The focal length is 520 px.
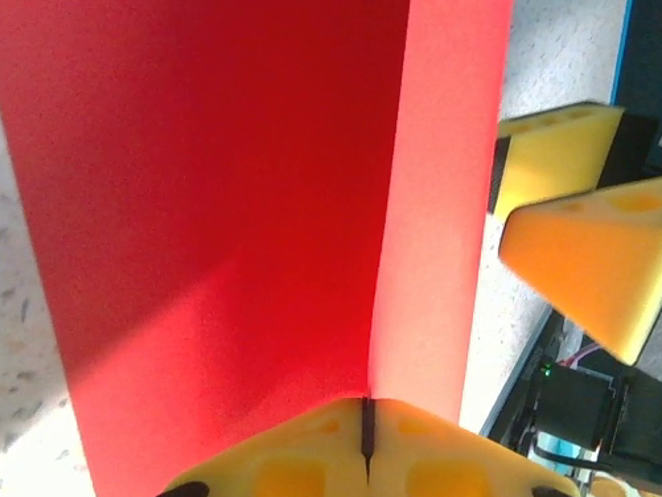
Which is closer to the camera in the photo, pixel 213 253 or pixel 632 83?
pixel 213 253

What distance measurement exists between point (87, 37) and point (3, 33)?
0.037 feet

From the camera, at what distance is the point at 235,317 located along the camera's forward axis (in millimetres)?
117

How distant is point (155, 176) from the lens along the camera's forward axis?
0.094 m

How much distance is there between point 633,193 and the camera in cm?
11.8

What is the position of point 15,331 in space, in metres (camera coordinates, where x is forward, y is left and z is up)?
(0.083, 0.049, -0.013)

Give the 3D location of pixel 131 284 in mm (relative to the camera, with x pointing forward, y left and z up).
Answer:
(97, 37, -7)

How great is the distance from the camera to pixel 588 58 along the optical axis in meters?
0.381

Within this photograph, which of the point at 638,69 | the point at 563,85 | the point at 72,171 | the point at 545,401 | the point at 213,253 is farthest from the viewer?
the point at 638,69

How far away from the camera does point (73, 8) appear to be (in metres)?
0.077

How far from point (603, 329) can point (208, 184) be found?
93mm

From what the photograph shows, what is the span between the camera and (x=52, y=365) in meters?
0.089

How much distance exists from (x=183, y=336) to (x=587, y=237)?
9.1 centimetres

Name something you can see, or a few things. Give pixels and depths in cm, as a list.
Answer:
- red paper [230,160]: 10.3 cm

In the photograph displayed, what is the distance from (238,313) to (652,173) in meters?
0.154

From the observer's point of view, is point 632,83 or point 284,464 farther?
point 632,83

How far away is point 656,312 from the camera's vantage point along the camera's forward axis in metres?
0.108

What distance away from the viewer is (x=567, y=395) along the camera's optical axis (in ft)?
1.407
